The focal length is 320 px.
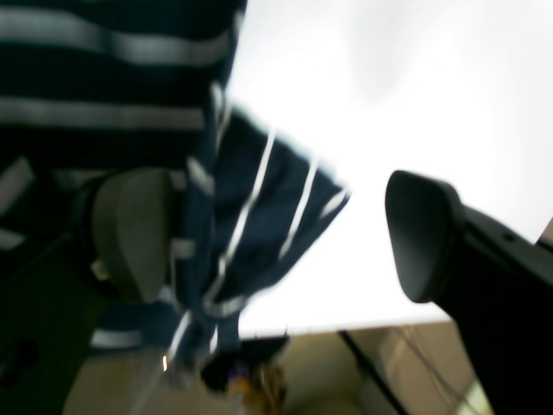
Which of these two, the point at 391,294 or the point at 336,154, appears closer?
the point at 336,154

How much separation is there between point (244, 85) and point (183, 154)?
5.1 centimetres

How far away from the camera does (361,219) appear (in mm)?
239

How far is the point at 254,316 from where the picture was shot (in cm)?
24.1

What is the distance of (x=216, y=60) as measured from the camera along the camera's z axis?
0.456 feet

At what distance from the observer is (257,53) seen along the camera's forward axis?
0.524ft

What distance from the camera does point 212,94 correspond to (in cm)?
14.2

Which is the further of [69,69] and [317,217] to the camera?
[317,217]

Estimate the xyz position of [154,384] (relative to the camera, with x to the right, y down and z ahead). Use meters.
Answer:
(-0.347, 0.500, 0.890)

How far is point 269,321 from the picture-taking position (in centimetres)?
24.9

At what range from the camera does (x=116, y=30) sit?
0.408 ft

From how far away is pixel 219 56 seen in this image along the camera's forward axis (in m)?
0.139

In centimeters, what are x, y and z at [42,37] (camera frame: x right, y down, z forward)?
(-8.9, -6.5, 11.8)

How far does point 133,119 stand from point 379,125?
5.83 inches

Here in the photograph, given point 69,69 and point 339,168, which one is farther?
point 339,168

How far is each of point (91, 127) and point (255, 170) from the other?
7.7cm

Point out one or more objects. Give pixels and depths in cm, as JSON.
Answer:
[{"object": "striped cloth", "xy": [246, 230], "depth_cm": 17.6}]

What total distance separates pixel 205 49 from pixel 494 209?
30.3 centimetres
